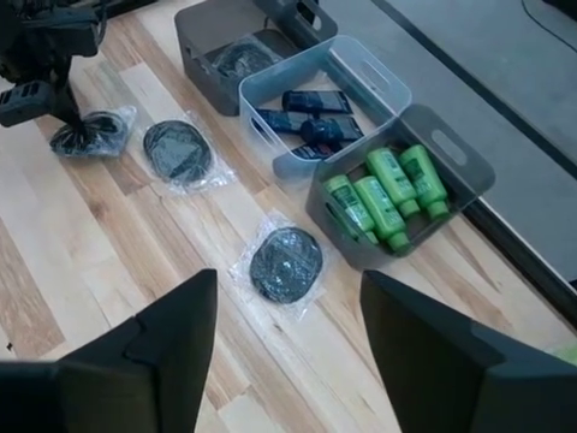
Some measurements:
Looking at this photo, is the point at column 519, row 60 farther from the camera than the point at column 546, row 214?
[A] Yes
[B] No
[A] Yes
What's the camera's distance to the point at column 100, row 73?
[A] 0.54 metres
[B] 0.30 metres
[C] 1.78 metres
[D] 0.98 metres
[A] 0.54 metres
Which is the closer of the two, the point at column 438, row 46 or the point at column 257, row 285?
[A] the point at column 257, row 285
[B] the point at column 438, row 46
[A] the point at column 257, row 285
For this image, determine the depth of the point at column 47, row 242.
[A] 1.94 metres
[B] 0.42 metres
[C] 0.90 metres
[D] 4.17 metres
[B] 0.42 metres
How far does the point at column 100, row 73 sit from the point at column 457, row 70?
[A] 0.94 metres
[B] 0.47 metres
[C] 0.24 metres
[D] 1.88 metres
[D] 1.88 metres
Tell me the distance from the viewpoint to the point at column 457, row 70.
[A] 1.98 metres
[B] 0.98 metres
[A] 1.98 metres
